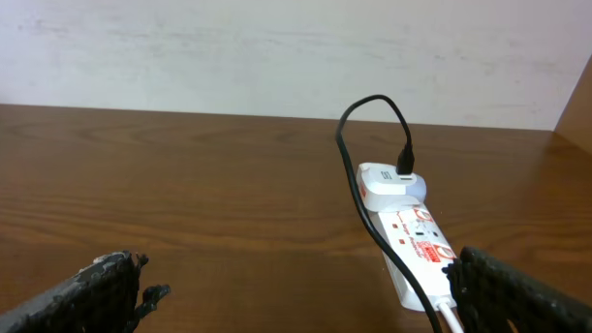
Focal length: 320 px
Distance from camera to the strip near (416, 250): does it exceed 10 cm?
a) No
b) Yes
b) Yes
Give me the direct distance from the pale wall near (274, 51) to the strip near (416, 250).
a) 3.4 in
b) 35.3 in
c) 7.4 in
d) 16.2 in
d) 16.2 in
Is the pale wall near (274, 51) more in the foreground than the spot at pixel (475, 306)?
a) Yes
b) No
b) No
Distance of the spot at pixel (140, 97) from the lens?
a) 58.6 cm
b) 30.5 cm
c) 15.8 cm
a) 58.6 cm
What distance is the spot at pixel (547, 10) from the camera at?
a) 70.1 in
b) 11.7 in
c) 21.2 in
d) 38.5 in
c) 21.2 in
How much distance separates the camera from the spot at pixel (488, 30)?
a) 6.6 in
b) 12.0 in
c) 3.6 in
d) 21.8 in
d) 21.8 in
